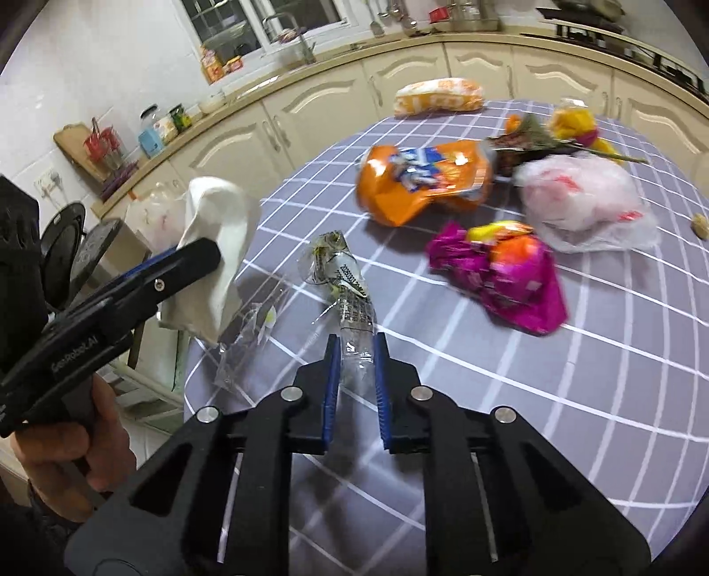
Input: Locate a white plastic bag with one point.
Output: (x=579, y=199)
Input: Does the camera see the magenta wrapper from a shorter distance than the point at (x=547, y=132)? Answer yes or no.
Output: Yes
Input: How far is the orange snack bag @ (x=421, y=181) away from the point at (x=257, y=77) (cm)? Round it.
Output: 156 centimeters
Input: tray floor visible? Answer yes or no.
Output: No
